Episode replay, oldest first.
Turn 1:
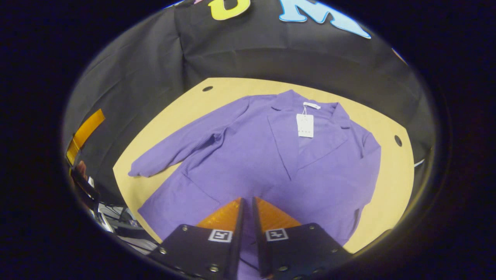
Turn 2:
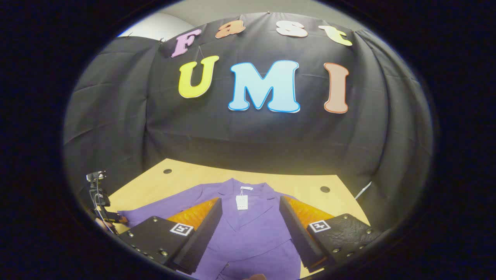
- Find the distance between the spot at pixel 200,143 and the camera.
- 0.695 meters
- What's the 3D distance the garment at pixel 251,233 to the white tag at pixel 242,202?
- 0.152 meters
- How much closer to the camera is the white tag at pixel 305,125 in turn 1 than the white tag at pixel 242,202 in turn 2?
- 0.129 meters
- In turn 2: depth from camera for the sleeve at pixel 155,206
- 0.306 meters
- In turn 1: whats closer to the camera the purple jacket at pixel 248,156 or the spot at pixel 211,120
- The purple jacket at pixel 248,156
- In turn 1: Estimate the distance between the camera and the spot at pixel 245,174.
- 0.223 meters
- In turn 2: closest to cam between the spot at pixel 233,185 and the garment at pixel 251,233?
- The garment at pixel 251,233
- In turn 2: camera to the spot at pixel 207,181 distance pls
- 0.534 meters
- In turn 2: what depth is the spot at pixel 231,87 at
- 0.572 meters
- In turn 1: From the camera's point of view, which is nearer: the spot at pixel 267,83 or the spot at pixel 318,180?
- The spot at pixel 318,180
